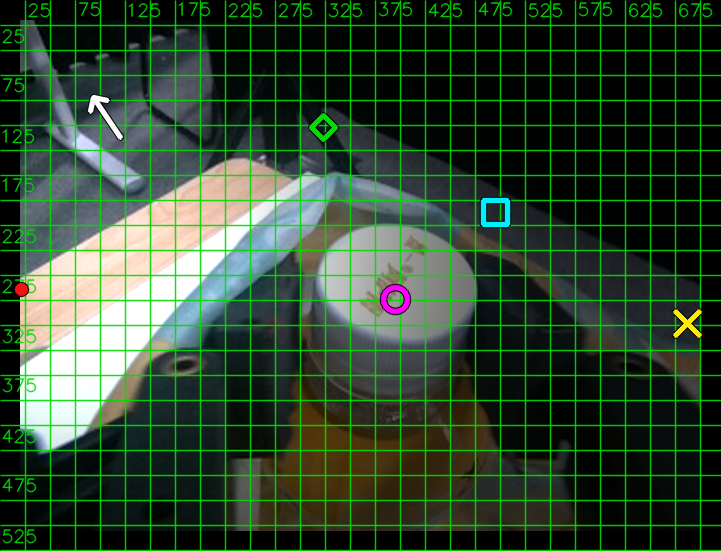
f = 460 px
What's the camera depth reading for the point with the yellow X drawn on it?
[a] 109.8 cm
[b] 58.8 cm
[a] 109.8 cm
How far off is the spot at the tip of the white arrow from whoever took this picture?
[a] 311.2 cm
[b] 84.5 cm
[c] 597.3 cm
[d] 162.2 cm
[d] 162.2 cm
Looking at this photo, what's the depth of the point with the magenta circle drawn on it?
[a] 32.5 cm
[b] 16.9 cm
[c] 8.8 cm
[c] 8.8 cm
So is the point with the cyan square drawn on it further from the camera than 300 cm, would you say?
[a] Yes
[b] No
[b] No
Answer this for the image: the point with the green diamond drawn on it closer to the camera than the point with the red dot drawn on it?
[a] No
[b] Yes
[a] No
